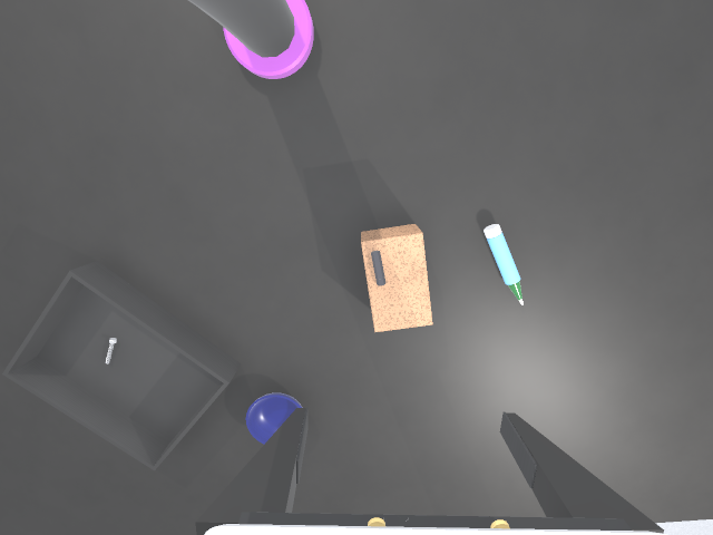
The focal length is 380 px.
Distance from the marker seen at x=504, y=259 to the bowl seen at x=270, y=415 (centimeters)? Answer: 36.9 cm
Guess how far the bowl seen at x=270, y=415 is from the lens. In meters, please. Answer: 0.519 m
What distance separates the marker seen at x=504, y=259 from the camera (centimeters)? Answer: 43.9 cm
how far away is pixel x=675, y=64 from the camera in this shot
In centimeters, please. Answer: 39.8 cm
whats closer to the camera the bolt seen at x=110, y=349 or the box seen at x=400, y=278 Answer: the box
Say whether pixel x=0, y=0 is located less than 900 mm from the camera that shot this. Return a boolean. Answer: true
